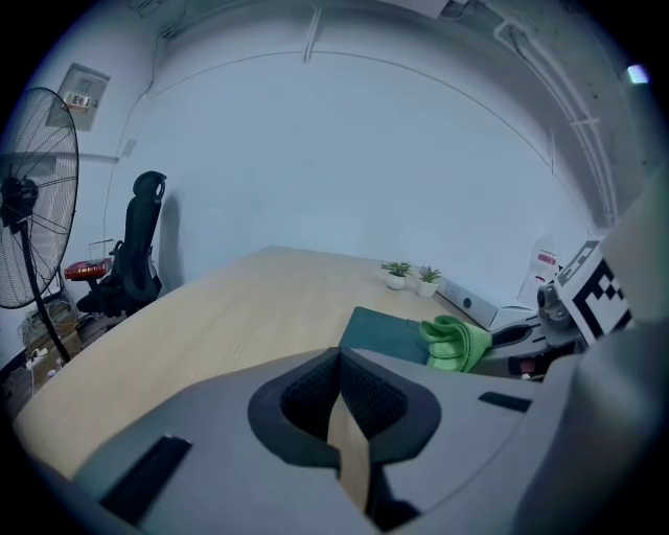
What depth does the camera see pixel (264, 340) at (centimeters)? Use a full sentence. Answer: The photo places pixel (264, 340) at a depth of 20.3 cm.
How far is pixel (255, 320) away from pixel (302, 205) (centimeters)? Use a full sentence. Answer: Pixel (255, 320) and pixel (302, 205) sit about 76.5 cm from each other.
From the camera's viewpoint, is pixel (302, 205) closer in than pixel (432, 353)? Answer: no
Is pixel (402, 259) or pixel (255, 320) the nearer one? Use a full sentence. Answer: Between pixel (402, 259) and pixel (255, 320), the one that comes first in depth is pixel (255, 320).
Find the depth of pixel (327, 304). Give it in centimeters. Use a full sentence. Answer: In this image, the depth of pixel (327, 304) is roughly 32.9 cm.
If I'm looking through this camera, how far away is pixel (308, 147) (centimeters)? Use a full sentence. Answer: In this image, the depth of pixel (308, 147) is roughly 76.7 cm.
